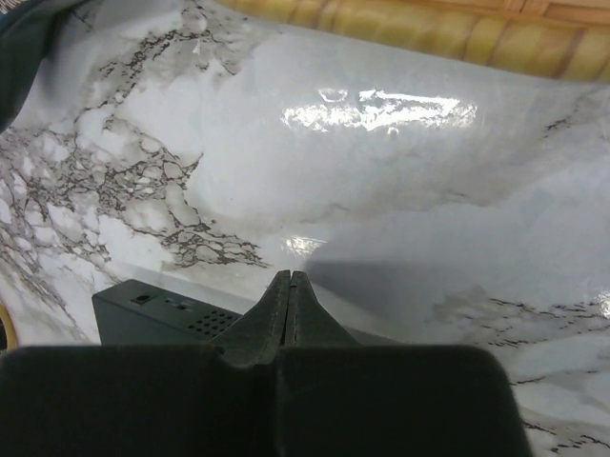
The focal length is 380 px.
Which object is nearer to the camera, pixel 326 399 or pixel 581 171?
pixel 326 399

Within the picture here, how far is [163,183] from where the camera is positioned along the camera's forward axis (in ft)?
0.613

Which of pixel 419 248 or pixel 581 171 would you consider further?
pixel 419 248

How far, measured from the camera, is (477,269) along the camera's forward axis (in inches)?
4.75

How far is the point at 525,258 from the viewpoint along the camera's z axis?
4.44 inches

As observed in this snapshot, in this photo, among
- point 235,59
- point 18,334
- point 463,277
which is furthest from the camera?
point 18,334

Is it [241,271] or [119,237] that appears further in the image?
[119,237]

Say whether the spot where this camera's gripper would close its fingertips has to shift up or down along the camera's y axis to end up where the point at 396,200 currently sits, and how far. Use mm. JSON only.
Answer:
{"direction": "up", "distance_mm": 30}

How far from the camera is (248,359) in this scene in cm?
6.7

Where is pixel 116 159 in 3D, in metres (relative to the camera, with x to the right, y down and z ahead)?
(-0.103, -0.038, 0.200)

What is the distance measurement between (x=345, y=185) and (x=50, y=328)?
0.980 feet

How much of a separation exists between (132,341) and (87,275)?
8.6cm

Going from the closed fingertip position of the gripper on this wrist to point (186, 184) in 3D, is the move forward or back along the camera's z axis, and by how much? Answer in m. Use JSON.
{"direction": "forward", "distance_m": 0.029}

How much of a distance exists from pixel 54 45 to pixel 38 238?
5.60 inches

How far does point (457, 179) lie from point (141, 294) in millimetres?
170

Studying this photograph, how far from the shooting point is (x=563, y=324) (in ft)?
0.367

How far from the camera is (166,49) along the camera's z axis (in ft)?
0.533

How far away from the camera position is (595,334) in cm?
10.8

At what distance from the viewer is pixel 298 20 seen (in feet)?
0.340

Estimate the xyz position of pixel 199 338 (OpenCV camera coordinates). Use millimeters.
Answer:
(-48, 48, 166)

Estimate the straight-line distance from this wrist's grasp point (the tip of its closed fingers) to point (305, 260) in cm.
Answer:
1.1

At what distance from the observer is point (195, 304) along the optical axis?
193 millimetres

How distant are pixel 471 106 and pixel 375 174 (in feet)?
0.120

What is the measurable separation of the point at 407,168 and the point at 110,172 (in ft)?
0.545

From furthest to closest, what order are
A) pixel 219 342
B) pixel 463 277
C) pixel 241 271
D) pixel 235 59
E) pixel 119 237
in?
pixel 119 237
pixel 241 271
pixel 235 59
pixel 463 277
pixel 219 342

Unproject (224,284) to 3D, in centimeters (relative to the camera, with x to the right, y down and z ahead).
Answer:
(-4.1, 2.6, 18.3)

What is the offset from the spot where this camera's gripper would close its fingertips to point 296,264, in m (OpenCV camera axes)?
(0.002, -0.006, 0.008)
